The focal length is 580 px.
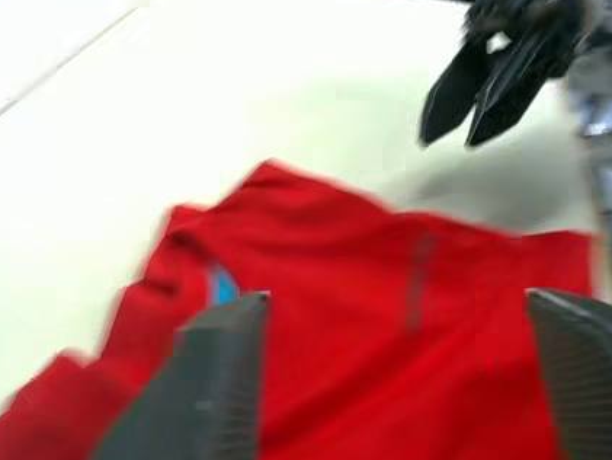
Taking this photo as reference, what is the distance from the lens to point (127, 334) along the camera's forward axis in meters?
0.228

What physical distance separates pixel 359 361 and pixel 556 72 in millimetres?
184

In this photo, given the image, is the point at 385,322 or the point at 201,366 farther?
the point at 385,322

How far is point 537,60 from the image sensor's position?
0.285 meters

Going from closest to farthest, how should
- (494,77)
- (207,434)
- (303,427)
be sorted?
(207,434) < (303,427) < (494,77)

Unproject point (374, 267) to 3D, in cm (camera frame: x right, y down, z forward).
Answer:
(3.3, 1.8, 27.9)

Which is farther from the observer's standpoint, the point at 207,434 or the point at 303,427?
the point at 303,427

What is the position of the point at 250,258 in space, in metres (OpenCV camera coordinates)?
(-0.026, 0.014, 0.272)

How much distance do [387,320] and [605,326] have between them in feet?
0.586

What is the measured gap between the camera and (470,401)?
21.6 cm

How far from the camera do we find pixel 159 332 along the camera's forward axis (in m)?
0.228

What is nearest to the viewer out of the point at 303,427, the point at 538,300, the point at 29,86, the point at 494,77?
the point at 538,300

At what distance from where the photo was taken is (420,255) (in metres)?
0.284

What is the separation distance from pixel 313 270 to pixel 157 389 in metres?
0.209

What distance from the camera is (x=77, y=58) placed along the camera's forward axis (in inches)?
17.99

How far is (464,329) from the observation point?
0.245 meters

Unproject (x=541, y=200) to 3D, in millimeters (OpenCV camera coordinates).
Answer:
(143, -18, 345)

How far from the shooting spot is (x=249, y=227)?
0.941 ft

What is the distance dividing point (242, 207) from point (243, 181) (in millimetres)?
22

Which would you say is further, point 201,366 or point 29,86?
point 29,86

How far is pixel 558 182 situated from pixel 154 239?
250mm

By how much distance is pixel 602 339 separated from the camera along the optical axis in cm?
6.9

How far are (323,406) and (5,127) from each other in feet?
0.929
